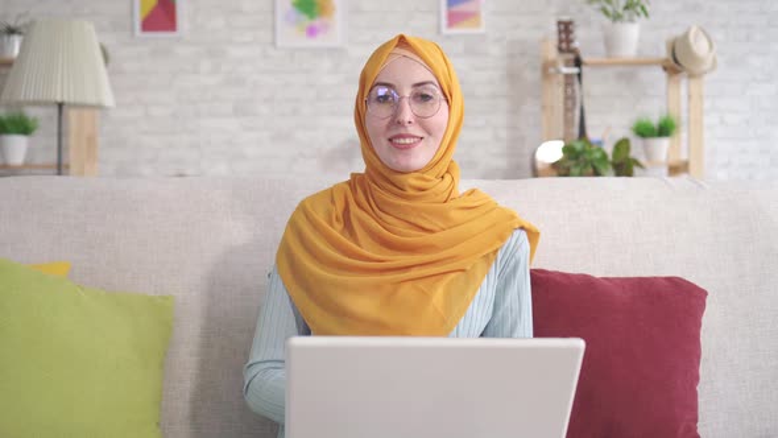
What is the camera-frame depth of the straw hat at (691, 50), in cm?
390.6
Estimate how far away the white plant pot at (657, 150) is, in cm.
418.8
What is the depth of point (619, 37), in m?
4.258
